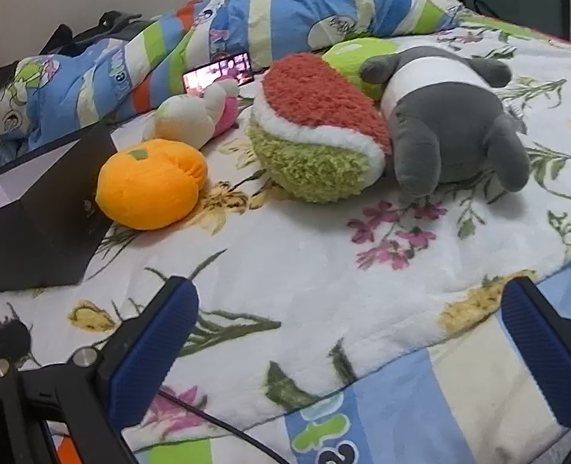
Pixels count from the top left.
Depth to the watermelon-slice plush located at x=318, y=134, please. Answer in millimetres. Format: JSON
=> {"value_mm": 278}
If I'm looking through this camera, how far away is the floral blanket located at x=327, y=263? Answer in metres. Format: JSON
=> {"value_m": 0.291}
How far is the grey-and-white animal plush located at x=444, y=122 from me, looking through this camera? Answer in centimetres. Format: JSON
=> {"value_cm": 26.1}
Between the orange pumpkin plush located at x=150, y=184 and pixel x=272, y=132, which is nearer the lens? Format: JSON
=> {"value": "pixel x=272, y=132"}
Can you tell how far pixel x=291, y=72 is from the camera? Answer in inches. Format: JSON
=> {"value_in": 13.4}
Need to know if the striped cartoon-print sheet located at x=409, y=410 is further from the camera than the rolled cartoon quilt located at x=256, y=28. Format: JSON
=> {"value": false}
